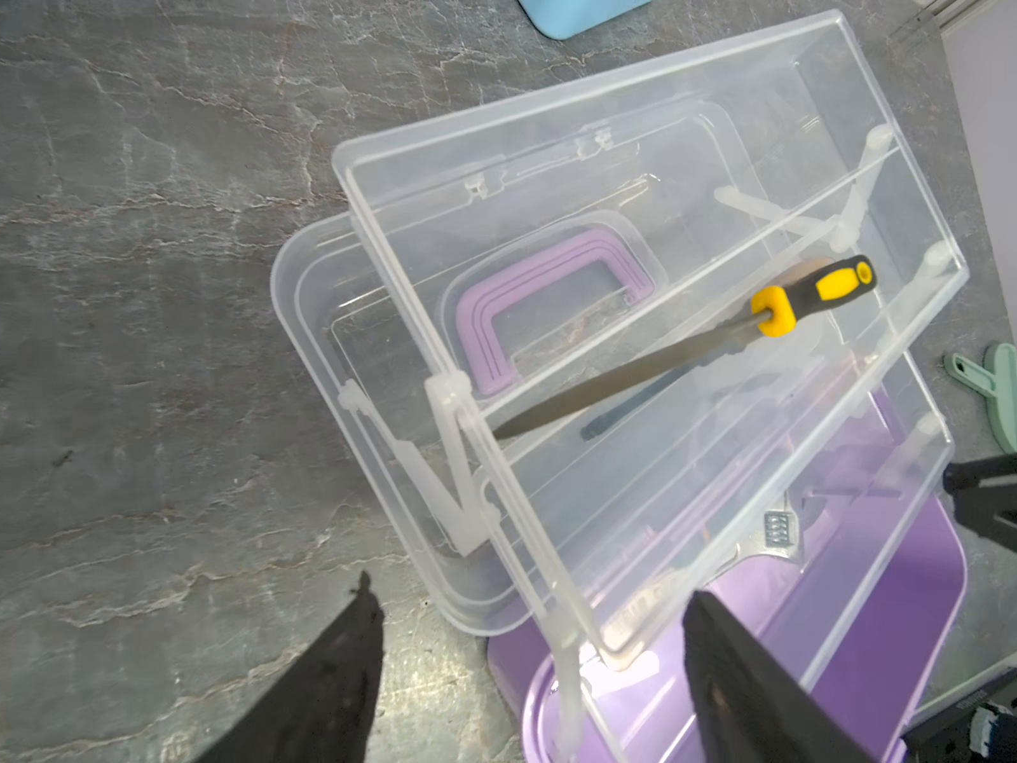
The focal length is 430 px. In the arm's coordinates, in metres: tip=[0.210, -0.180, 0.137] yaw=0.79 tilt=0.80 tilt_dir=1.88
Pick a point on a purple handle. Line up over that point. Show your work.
Purple handle: pixel (522, 279)
Going straight down, the gripper lands at: (413, 545)
Offset right in the image: about 0.054 m
Offset up in the image: about 0.133 m
Image right, in the arm's axes = (cos(yaw), sin(yaw)) = (cos(0.79), sin(0.79)) = (0.704, 0.710)
Image up, in the arm's axes = (-sin(yaw), cos(yaw)) = (-0.710, 0.704)
Move = offset right * image right + offset up * image up = 0.054 * (0.704, 0.710) + 0.133 * (-0.710, 0.704) = (-0.056, 0.132) m
Goal = tip + move = (0.210, -0.180) + (-0.056, 0.132) = (0.154, -0.048) m
Distance to move = sqrt((-0.056)^2 + 0.132^2) = 0.143 m
Lined up before moving (within 0.02 m)? 0.143 >= 0.02, so no
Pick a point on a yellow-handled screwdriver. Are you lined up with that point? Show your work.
Yellow-handled screwdriver: pixel (835, 284)
Going straight down, the gripper lands at: (413, 545)
Offset right in the image: about 0.129 m
Offset up in the image: about 0.096 m
Image right, in the arm's axes = (cos(yaw), sin(yaw)) = (cos(0.79), sin(0.79)) = (0.704, 0.710)
Image up, in the arm's axes = (-sin(yaw), cos(yaw)) = (-0.710, 0.704)
Move = offset right * image right + offset up * image up = 0.129 * (0.704, 0.710) + 0.096 * (-0.710, 0.704) = (0.023, 0.159) m
Goal = tip + move = (0.210, -0.180) + (0.023, 0.159) = (0.233, -0.021) m
Distance to move = sqrt(0.023^2 + 0.159^2) = 0.161 m
Lined up (within 0.02 m)? 0.161 >= 0.02, so no
